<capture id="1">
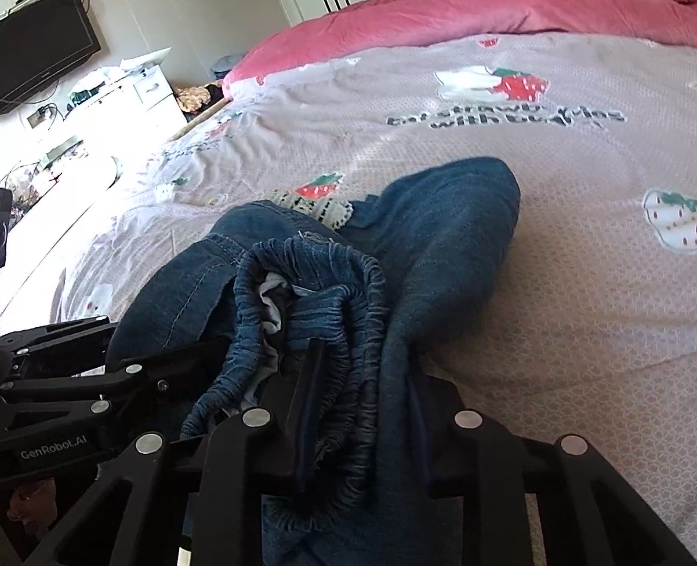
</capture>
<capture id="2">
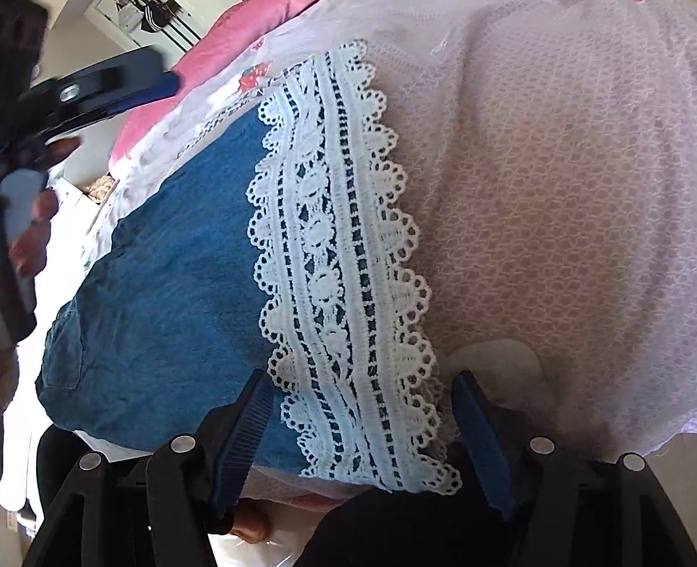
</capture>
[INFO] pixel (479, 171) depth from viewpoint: 11.1 centimeters
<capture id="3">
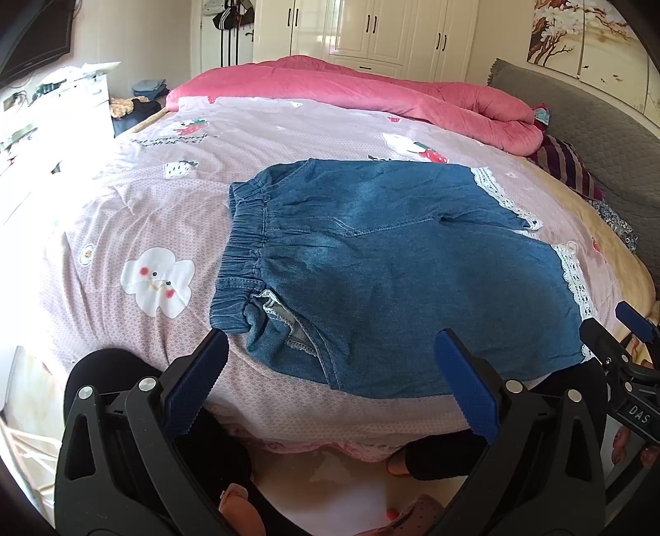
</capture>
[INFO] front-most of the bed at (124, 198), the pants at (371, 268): the pants
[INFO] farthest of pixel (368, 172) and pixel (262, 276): pixel (368, 172)
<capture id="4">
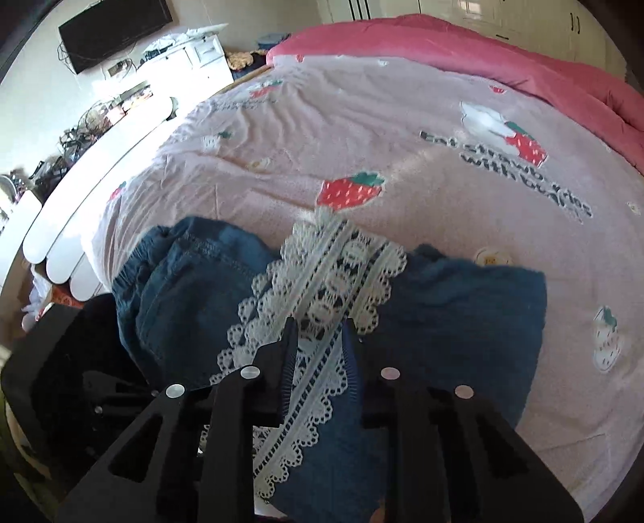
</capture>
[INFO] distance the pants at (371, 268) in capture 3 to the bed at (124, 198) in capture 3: 37.3 centimeters
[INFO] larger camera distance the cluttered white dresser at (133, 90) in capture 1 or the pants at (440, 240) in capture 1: the cluttered white dresser
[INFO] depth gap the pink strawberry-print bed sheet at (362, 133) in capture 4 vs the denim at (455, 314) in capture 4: 16.3 centimeters
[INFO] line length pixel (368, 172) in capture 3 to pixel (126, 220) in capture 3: 36.0 centimeters
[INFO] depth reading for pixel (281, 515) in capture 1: 8.7 centimeters
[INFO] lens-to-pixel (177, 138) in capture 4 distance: 45.9 centimeters
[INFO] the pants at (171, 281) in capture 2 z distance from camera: 20.1 centimeters
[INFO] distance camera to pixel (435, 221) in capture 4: 20.0 centimeters
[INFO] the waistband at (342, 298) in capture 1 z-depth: 11.9 centimeters
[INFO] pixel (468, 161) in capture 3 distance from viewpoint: 51.4 centimeters
